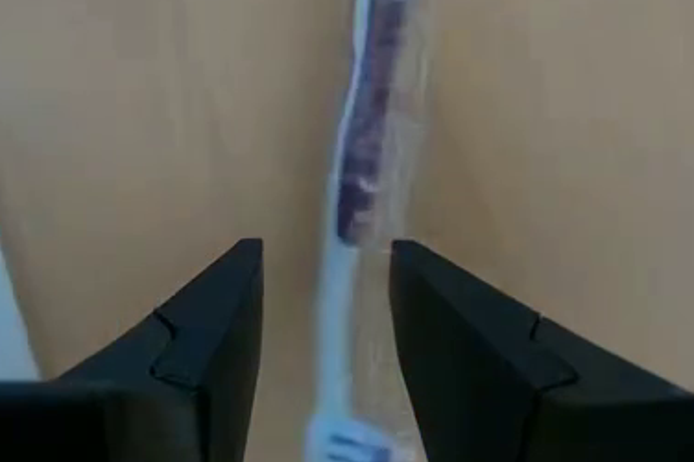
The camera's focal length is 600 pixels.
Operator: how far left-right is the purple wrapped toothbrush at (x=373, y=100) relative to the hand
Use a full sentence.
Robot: Compared with the fingertips, the purple wrapped toothbrush at (x=373, y=100) sits off to the side by 11 millimeters right.
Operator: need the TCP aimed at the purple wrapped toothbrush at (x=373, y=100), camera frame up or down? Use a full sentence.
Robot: In the camera picture, the jaws need to travel toward the purple wrapped toothbrush at (x=373, y=100) by going up.
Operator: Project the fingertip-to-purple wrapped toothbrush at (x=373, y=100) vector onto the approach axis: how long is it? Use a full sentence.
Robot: The remaining forward travel before the fingers are even with the purple wrapped toothbrush at (x=373, y=100) is 21 millimeters.
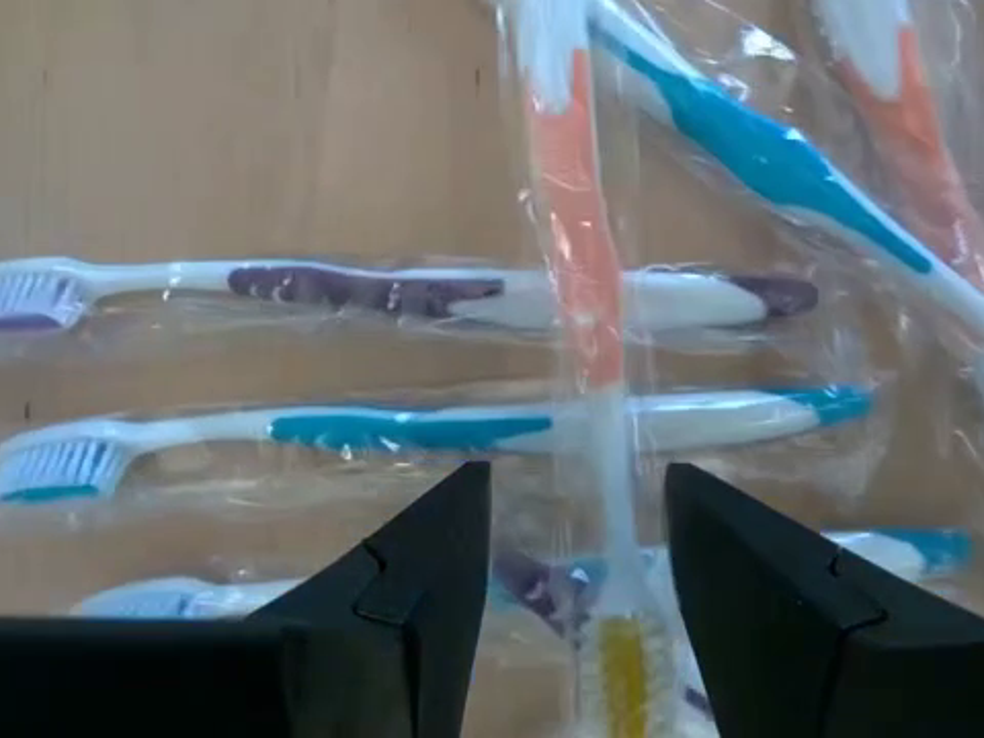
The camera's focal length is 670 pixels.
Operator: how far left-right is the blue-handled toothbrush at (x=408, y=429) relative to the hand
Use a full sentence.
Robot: Compared with the fingertips, the blue-handled toothbrush at (x=408, y=429) sits off to the side by 31 millimeters left.
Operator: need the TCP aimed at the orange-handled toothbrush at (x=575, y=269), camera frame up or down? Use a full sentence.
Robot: In the camera picture, the jaws need to travel toward the orange-handled toothbrush at (x=575, y=269) by going up.
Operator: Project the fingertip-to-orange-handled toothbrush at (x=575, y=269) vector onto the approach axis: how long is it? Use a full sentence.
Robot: The remaining forward travel before the fingers are even with the orange-handled toothbrush at (x=575, y=269) is 36 millimeters.
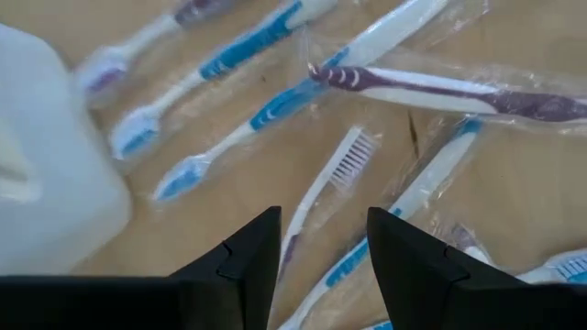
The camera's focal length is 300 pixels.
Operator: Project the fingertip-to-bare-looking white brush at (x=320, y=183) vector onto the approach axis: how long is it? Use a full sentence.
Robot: The remaining forward travel before the fingers are even with the bare-looking white brush at (x=320, y=183) is 45 millimeters.
